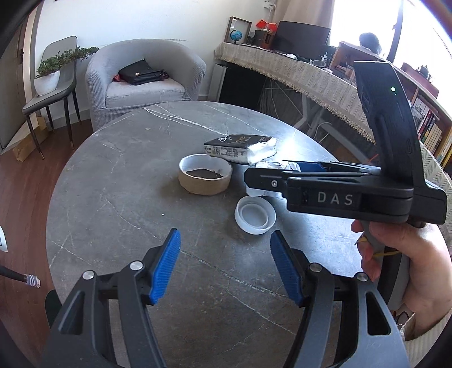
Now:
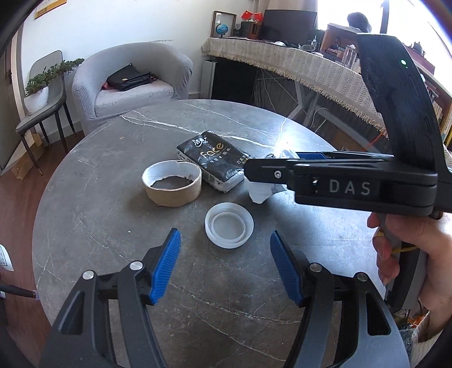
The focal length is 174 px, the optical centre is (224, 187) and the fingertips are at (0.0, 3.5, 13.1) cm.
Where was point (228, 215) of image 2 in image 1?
[253, 207]
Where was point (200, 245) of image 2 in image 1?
[230, 230]
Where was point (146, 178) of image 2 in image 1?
[181, 167]
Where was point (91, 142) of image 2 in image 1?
[115, 129]
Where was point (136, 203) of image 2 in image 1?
[169, 189]
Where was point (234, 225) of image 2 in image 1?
[259, 215]
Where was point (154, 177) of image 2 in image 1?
[186, 167]
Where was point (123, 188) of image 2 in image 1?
[153, 175]
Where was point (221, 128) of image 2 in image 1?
[241, 133]
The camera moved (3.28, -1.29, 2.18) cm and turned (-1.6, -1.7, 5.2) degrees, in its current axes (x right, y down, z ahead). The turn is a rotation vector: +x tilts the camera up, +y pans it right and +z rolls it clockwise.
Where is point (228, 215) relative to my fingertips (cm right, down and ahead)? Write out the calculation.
Match in image 1: (253, 207)
Lens distortion: small
Without the rotation = (253, 207) rotated by (1.6, 1.7, -5.2) degrees = (260, 199)
Parallax in x = 260 − 228 = 32 px
Pixels from centre = 260 − 224 = 36 px
Depth = (focal length × move right − pixels from centre × move ahead) / parallax = (174 × 3.28 − 36 × 2.18) / 32 = (570.72 − 78.48) / 32 = 492.24 / 32 = 15.4 cm
Right of the camera = (x − centre x) × depth / focal length = (228 − 224) × 15.4 / 174 = 0.4 cm
Down from the camera = (y − centre y) × depth / focal length = (215 − 187) × 15.4 / 174 = 2.5 cm
From the fingertips = (right, down, depth) − fingertips = (0.4, 2.5, 15.4) − (0.0, 3.5, 13.1) = (0.4, -1.0, 2.3) cm
Would the fingertips close on that exact spot? no
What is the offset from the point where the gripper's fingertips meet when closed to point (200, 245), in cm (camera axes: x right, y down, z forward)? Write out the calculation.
Match in image 1: (230, 230)
Lens distortion: small
Without the rotation = (230, 230) rotated by (1.6, 1.7, -5.2) degrees = (239, 224)
Parallax in x = 239 − 200 = 39 px
Pixels from centre = 239 − 224 = 15 px
Depth = (focal length × move right − pixels from centre × move ahead) / parallax = (174 × 3.28 − 15 × 2.18) / 39 = (570.72 − 32.7) / 39 = 538.02 / 39 = 13.8 cm
Right of the camera ≈ -2.0 cm
Down from the camera ≈ 4.8 cm
From the fingertips = (right, down, depth) − fingertips = (-2.0, 4.8, 13.8) − (0.0, 3.5, 13.1) = (-2.0, 1.3, 0.7) cm
Would the fingertips close on that exact spot? maybe
